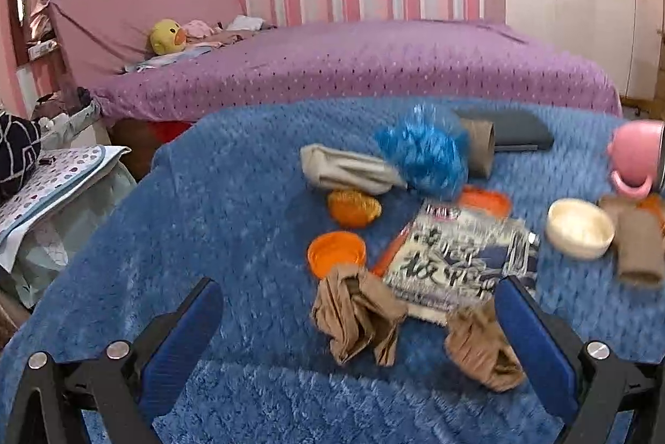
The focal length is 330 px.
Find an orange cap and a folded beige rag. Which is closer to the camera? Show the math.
Orange cap: pixel (337, 253), depth ≈ 22.7 cm
Folded beige rag: pixel (347, 171), depth ≈ 26.4 cm
Comparison: 22.7 < 26.4
Closer: orange cap
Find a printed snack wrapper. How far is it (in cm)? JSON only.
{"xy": [465, 260], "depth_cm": 21.1}
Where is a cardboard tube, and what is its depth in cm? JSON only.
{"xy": [481, 147], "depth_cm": 28.7}
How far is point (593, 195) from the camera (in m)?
0.27
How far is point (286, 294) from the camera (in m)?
0.20
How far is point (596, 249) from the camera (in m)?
0.20
